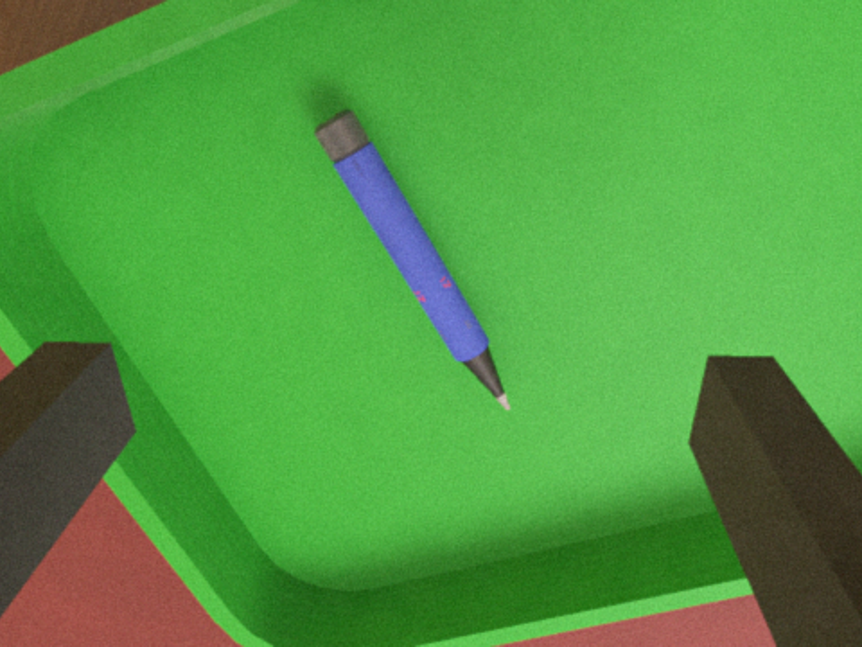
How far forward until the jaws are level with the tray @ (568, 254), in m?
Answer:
0.062
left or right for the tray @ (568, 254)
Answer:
right
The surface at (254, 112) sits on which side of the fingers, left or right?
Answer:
left
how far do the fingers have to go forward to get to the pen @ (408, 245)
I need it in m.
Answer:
0.053
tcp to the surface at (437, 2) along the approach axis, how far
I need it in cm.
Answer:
6.5
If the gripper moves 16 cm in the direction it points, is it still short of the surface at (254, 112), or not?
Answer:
nope
